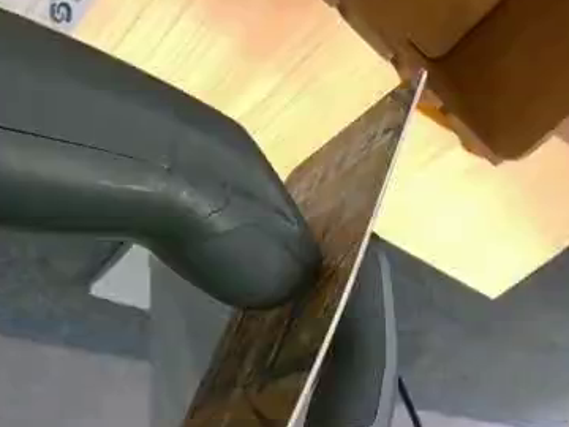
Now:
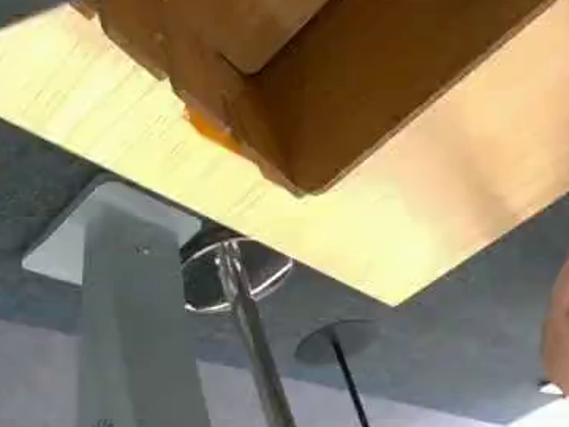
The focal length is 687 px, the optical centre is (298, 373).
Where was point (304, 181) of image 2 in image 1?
[501, 150]
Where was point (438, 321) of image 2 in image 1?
[489, 331]
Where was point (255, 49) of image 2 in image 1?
[443, 36]
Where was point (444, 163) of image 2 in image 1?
[556, 151]
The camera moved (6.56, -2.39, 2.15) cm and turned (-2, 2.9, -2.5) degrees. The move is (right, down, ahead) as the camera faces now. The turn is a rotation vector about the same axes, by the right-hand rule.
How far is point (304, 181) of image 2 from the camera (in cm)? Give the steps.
Match in image 1: (501, 150)
Lens distortion: small
Without the rotation = (501, 150) rotated by (2, -2.9, 2.5) degrees = (476, 135)
Disparity in x = 476 - 304 = 172 px
Pixels from centre = 476 - 298 = 178 px
Depth = (focal length · move right - pixels from centre · move ahead) / disparity = (687 · 6.56 - 178 · 2.15) / 172 = (4506.72 - 382.7) / 172 = 4124.02 / 172 = 24.0 cm
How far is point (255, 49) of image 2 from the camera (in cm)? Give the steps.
Match in image 1: (443, 36)
Lens distortion: small
Without the rotation = (443, 36) rotated by (2, -2.9, 2.5) degrees = (424, 15)
Disparity in x = 424 - 255 = 169 px
Pixels from centre = 424 - 298 = 126 px
Depth = (focal length · move right - pixels from centre · move ahead) / disparity = (687 · 6.56 - 126 · 2.15) / 169 = (4506.72 - 270.9) / 169 = 4235.82 / 169 = 25.1 cm
